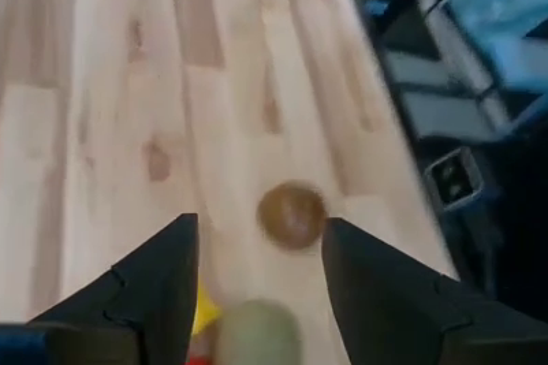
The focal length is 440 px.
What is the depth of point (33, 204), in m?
0.282
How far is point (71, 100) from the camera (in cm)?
32.9
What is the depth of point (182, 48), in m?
0.396
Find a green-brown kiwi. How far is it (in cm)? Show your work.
Pixel: (257, 349)
Edges: (215, 354), (301, 354)
Span in pixels = 301 - 215 = 86 px
Physical span ~ 4.8 cm
Depth = focal length * physical span / span in pixels = 440 * 4.8 / 86 = 24.6 cm
